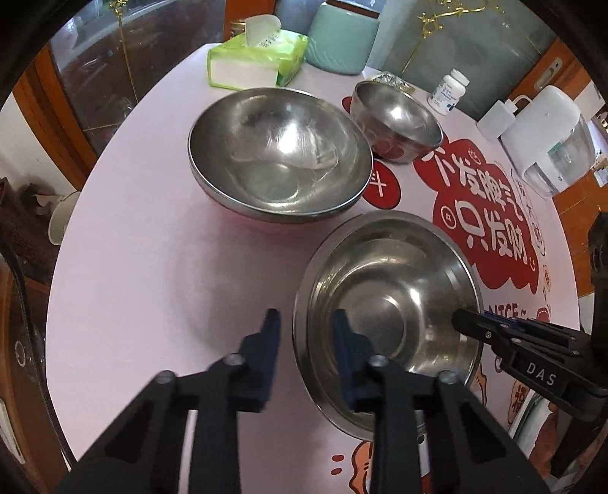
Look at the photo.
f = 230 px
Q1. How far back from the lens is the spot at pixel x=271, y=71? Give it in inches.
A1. 8.0 in

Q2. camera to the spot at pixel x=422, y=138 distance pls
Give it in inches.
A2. 8.4 in

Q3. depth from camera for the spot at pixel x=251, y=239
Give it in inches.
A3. 7.0 in

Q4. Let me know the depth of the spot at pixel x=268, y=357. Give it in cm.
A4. 8.2 cm

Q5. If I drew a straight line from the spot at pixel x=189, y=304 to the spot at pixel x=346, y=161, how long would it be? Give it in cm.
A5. 15.2 cm

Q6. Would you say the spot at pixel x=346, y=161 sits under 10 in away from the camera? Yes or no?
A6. yes

